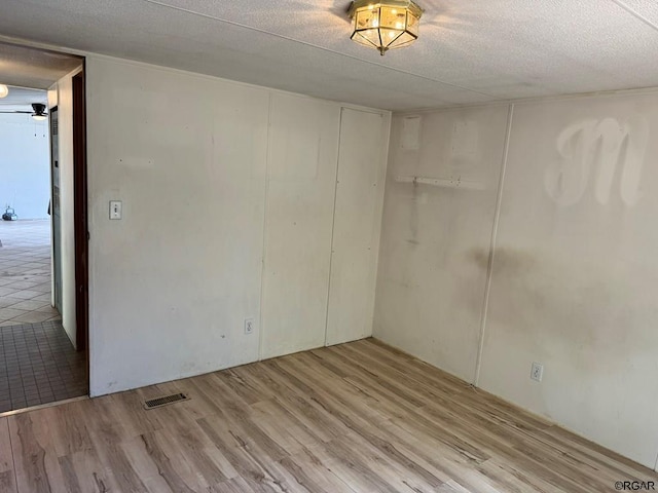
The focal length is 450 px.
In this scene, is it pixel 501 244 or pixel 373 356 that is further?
pixel 373 356

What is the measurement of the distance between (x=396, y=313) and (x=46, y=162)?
33.0 ft

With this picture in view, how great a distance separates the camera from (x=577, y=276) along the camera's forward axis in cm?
280

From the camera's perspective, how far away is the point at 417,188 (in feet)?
12.4

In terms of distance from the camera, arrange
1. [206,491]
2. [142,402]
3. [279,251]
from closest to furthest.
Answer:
[206,491], [142,402], [279,251]

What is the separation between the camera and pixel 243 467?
7.55 feet

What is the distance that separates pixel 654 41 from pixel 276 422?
2.62m

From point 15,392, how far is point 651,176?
3964mm

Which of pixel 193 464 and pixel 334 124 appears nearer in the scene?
pixel 193 464

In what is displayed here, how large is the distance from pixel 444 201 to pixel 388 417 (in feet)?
5.50

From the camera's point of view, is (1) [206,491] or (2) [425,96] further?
(2) [425,96]

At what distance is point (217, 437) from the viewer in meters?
2.56

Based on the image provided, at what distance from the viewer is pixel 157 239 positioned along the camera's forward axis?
2975 millimetres

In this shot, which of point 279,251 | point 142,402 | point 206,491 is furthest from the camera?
point 279,251

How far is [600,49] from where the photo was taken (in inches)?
72.9

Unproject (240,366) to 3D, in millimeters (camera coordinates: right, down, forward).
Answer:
(-685, 923, 3496)

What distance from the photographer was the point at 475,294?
3375 mm

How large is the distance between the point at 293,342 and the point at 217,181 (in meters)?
1.50

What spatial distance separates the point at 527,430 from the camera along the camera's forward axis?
2.83 m

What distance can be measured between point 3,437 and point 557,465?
2.99m

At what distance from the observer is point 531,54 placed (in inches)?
78.7

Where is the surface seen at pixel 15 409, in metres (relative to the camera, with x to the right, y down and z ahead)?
(-1.84, 0.96, 2.67)

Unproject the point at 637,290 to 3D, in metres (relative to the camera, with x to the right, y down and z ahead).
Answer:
(1.73, 0.24, 2.54)
